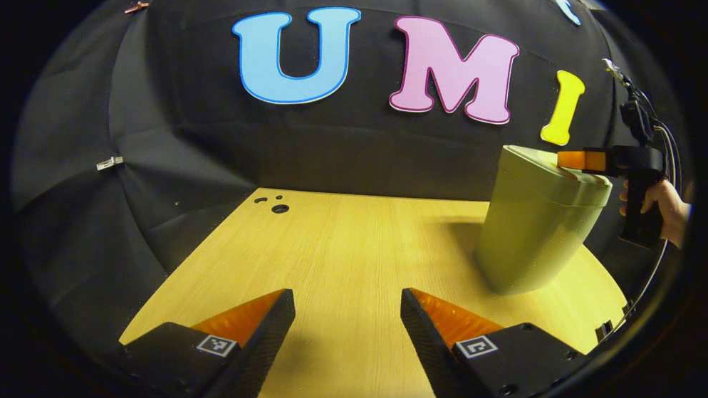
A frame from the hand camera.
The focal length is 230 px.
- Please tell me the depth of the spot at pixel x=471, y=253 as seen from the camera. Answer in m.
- Its depth is about 0.508 meters.
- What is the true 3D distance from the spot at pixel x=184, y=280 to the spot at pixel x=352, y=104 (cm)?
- Approximately 61.5 centimeters.
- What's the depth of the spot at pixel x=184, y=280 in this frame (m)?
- Around 0.354 meters.
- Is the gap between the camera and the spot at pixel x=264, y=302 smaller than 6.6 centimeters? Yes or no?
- No.
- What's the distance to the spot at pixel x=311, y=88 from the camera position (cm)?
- Somewhere near 50.1 centimeters.
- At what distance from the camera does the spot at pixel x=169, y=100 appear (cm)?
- Roughly 47.4 centimeters.
